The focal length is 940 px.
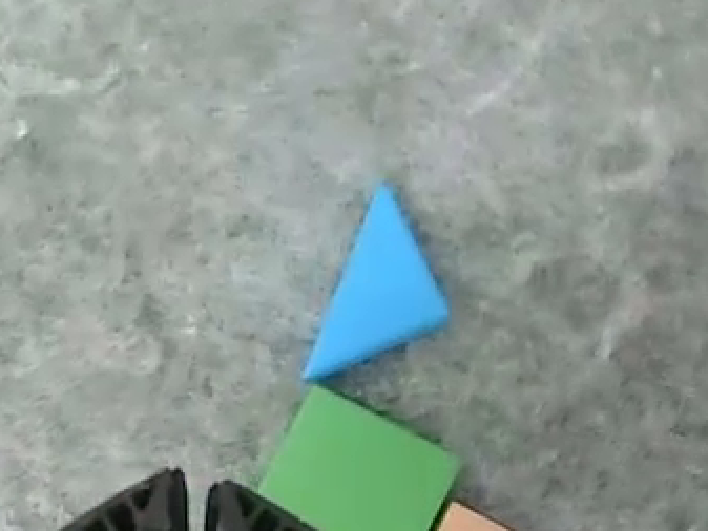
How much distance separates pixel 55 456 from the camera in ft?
0.662

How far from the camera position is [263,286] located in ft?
0.694

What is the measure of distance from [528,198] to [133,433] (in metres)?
0.102

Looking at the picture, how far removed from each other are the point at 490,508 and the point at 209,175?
0.097m

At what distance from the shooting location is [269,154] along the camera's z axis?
21.7 cm

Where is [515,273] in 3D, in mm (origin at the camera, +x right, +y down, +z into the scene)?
(36, 2, 214)

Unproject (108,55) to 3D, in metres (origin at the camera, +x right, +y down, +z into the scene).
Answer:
(-0.056, -0.048, 0.219)

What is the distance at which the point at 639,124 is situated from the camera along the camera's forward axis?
0.728 feet

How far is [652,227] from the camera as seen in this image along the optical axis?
218 millimetres

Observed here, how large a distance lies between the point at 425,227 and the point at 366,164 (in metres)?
0.019

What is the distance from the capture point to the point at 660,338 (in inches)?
8.39

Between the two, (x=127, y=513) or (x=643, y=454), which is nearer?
(x=127, y=513)

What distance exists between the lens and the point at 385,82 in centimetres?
22.1

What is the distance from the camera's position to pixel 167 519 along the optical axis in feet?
0.374

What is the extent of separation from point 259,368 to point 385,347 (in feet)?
0.093

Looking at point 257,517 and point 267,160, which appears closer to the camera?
point 257,517

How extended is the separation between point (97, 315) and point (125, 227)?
2.1 cm

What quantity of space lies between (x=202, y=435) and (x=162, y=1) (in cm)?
10.0

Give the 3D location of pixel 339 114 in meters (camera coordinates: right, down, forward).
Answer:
(-0.004, -0.034, 0.219)

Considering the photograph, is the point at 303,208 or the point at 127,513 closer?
the point at 127,513

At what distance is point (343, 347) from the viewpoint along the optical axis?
203 mm
